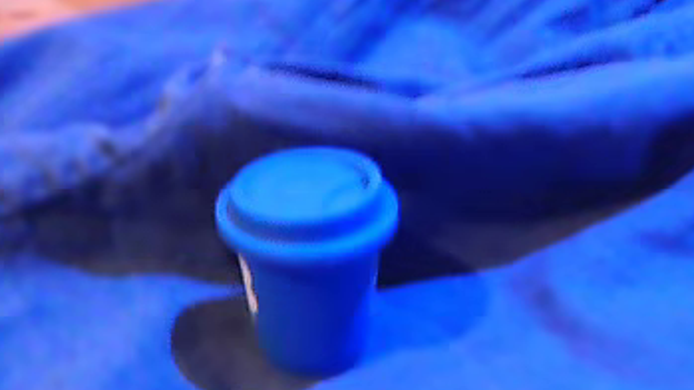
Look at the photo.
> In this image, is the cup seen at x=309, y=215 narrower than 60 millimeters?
Yes.
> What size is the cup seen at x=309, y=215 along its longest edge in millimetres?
47 millimeters.
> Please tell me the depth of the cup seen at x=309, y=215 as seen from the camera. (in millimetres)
169 millimeters.
